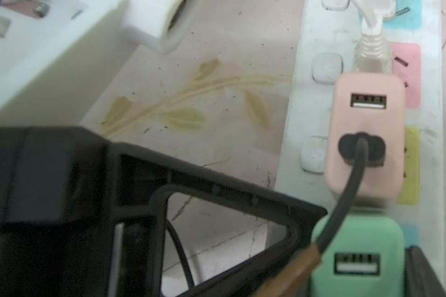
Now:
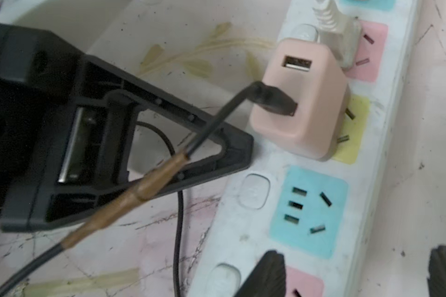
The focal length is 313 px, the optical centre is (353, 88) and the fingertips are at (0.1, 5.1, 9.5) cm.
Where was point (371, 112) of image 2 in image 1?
[424, 142]
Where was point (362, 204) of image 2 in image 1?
[436, 248]
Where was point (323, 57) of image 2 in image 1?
[399, 89]
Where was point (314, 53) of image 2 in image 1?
[387, 86]
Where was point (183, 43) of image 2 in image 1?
[158, 91]
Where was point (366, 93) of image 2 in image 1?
[413, 121]
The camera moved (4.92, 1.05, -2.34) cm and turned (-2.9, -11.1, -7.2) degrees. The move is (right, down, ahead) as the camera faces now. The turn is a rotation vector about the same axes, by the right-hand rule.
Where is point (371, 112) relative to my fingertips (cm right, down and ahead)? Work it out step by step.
Match in image 1: (424, 142)
Lens distortion: small
With the camera's turn undone = (424, 142) rotated by (2.9, 11.1, 7.2) degrees = (484, 142)
Shift in x = 484 − 371 = 113 px
Pixels from centre = 484 − 353 = 131 px
Depth = (focal length × move right − pixels from centre × move ahead) ÷ shift = (313 × 4.92 − 131 × (-2.34)) ÷ 113 = (1539.96 − (-306.54)) ÷ 113 = 1846.5 ÷ 113 = 16.3 cm
Right of the camera = (x − centre x) × depth ÷ focal length = (371 − 353) × 16.3 ÷ 313 = 0.9 cm
Down from the camera = (y − centre y) × depth ÷ focal length = (112 − 88) × 16.3 ÷ 313 = 1.2 cm
From the fingertips = (right, down, depth) − fingertips = (0.9, 1.2, 16.3) − (0.1, 5.1, 9.5) = (0.8, -3.9, 6.8) cm
Is that point where the fingertips would close? no
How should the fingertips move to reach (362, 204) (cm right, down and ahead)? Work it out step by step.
Match in image 1: (436, 248)
Lens distortion: small
With the camera's turn undone = (436, 248) rotated by (2.9, 11.1, 7.2) degrees = (481, 252)
Shift in x = 481 − 362 = 119 px
Pixels from centre = 481 − 353 = 128 px
Depth = (focal length × move right − pixels from centre × move ahead) ÷ shift = (313 × 4.92 − 128 × (-2.34)) ÷ 119 = (1539.96 − (-299.52)) ÷ 119 = 1839.48 ÷ 119 = 15.5 cm
Right of the camera ≈ 0.4 cm
Down from the camera ≈ 5.4 cm
From the fingertips = (right, down, depth) − fingertips = (0.4, 5.4, 15.5) − (0.1, 5.1, 9.5) = (0.3, 0.3, 6.0) cm
Is that point where the fingertips would close? no
